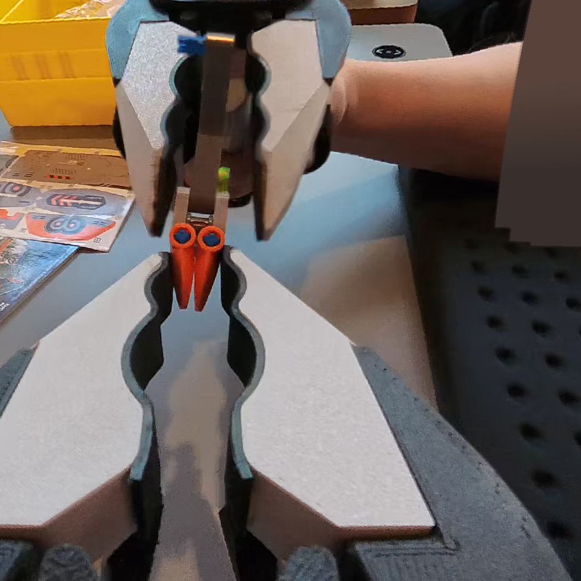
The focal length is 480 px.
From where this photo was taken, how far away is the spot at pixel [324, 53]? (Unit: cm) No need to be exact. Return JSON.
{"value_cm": 18}

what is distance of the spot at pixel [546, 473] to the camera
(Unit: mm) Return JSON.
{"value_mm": 234}

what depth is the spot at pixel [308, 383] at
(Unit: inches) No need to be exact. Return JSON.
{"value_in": 3}

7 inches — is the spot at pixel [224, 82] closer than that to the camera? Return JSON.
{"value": true}

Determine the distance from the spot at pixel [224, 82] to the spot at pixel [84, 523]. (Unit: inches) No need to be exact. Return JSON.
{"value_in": 4}

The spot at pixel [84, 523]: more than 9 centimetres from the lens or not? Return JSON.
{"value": false}

